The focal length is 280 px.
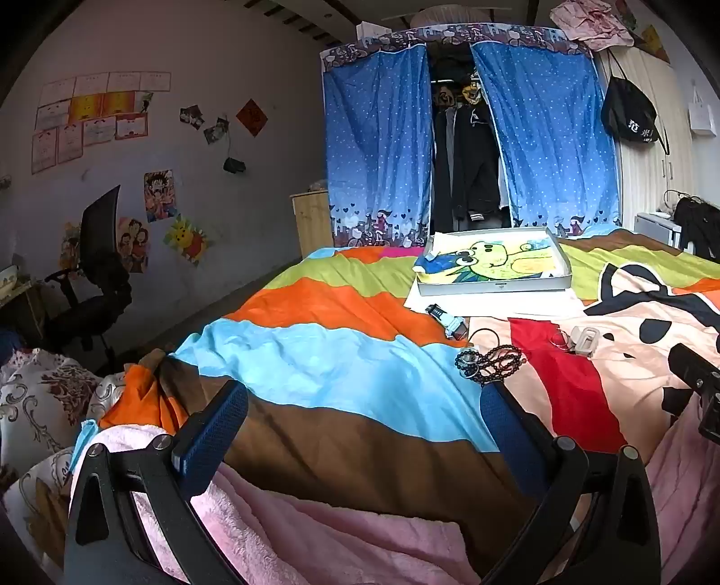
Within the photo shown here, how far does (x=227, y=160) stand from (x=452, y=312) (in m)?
2.336

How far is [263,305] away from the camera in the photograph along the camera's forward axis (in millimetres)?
654

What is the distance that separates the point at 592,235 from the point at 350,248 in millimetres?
922

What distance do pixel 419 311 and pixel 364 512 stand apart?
0.428 meters

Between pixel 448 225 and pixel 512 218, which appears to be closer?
pixel 512 218

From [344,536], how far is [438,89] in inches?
65.14

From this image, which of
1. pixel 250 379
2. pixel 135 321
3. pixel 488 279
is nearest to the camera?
pixel 250 379

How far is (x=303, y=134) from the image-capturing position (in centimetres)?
275.8

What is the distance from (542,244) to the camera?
60.9cm

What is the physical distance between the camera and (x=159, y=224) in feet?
5.031

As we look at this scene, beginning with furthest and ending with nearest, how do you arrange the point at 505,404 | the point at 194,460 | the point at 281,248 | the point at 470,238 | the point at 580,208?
the point at 281,248, the point at 580,208, the point at 470,238, the point at 505,404, the point at 194,460

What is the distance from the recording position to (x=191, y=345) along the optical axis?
488 mm

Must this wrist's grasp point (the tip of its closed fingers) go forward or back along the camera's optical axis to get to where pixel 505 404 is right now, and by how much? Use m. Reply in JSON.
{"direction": "back", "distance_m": 0.045}

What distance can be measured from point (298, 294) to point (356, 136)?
1151mm

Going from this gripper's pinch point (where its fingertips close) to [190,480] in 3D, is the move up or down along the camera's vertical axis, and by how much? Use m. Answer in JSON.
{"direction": "down", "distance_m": 0.017}

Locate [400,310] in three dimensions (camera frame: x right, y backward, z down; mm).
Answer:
(80, -571, 14)

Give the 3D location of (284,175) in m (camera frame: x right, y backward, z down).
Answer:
(-0.819, -2.621, -1.356)

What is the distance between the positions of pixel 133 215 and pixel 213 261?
0.811 m

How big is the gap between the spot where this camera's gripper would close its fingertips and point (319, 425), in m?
0.198

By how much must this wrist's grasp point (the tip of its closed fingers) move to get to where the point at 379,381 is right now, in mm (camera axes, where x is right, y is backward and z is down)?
(24, -231, 70)

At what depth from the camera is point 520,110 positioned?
0.935 m

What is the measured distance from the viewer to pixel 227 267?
215.9 centimetres

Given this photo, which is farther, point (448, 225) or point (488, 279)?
point (448, 225)

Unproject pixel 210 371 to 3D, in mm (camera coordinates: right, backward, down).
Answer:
(-266, -424, 119)

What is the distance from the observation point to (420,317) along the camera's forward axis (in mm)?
531

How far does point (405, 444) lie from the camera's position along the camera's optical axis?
27.4 cm

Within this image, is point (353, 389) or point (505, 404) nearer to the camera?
point (505, 404)
